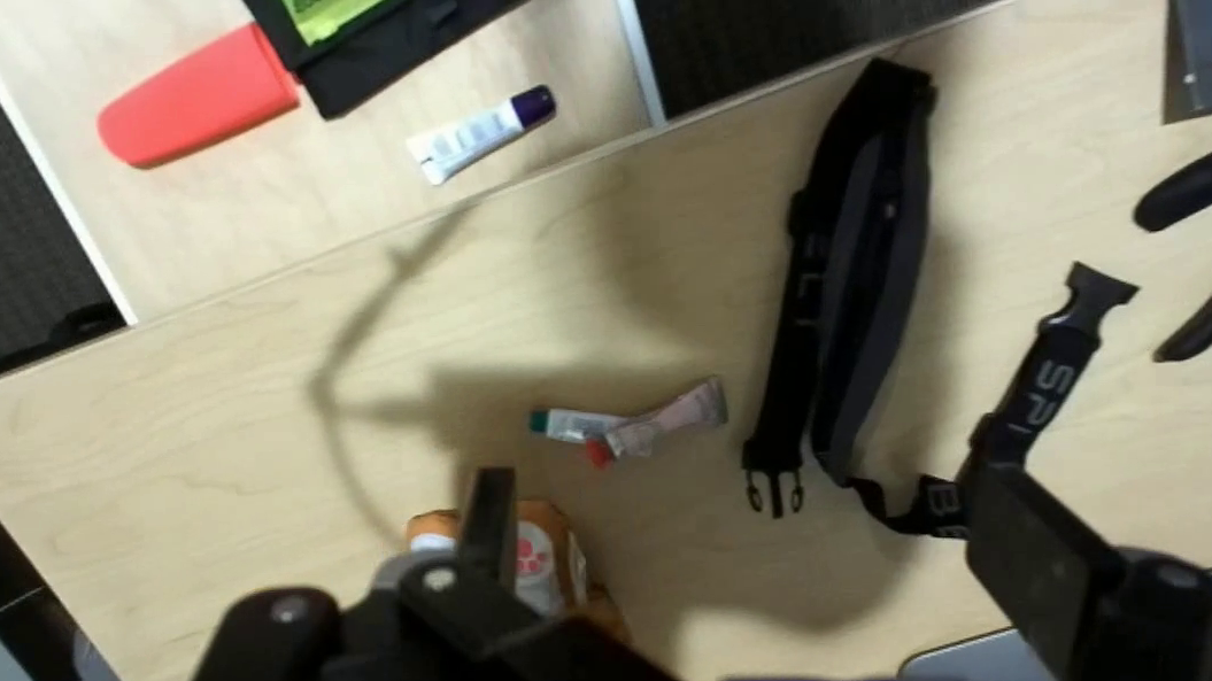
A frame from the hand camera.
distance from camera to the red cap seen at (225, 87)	0.445 m
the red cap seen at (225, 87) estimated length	0.107 m
